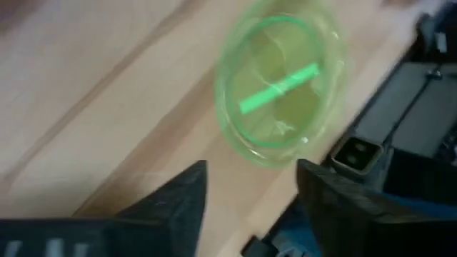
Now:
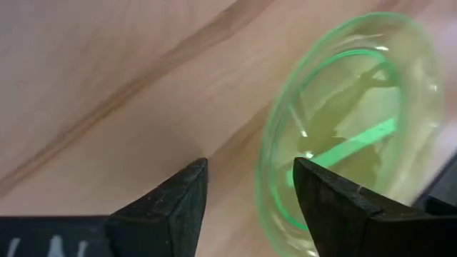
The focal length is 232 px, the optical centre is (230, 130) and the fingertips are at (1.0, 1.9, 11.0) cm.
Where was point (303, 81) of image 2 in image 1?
[237, 45]
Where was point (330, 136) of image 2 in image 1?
[270, 78]
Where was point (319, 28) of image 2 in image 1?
[243, 5]
